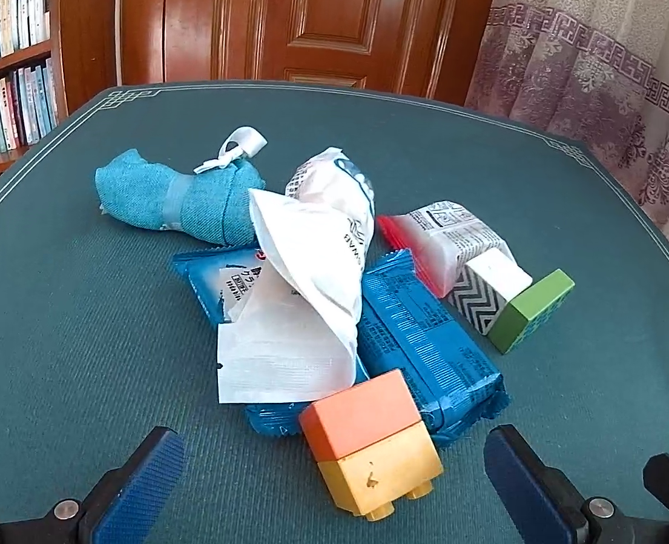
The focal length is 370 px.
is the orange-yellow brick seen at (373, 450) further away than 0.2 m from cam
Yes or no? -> No
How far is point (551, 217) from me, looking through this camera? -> Approximately 0.30 m
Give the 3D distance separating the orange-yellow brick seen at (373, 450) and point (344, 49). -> Approximately 0.86 m
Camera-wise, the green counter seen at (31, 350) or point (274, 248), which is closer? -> Point (274, 248)
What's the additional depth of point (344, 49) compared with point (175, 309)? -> Approximately 0.57 m
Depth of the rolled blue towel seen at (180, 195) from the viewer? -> Approximately 0.19 m
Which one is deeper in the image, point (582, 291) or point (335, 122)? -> Point (335, 122)
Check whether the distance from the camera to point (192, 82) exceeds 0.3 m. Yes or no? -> Yes
